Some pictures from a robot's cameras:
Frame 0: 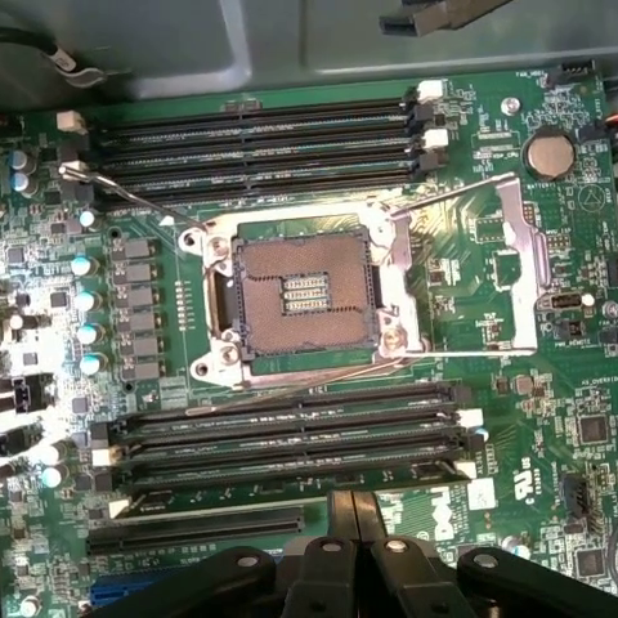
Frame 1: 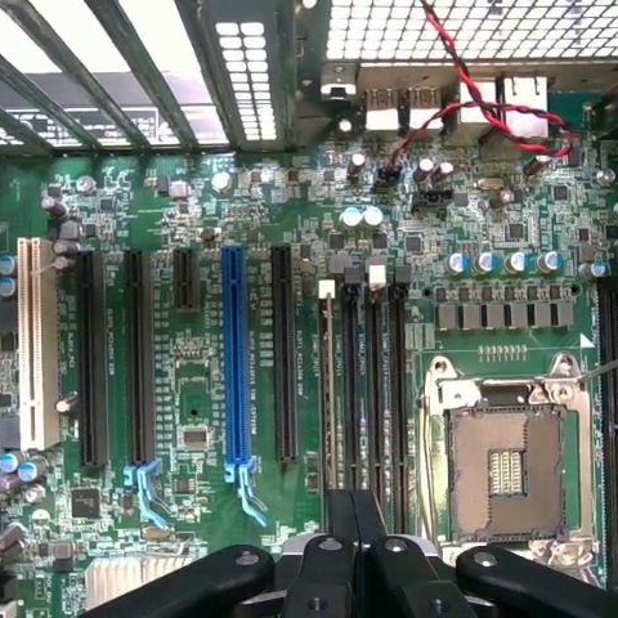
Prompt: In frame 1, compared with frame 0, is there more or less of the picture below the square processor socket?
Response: Less

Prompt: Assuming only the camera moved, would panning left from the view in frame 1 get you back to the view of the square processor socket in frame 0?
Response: No

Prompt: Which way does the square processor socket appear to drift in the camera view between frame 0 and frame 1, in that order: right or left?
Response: Right

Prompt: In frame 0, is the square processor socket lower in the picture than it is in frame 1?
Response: No

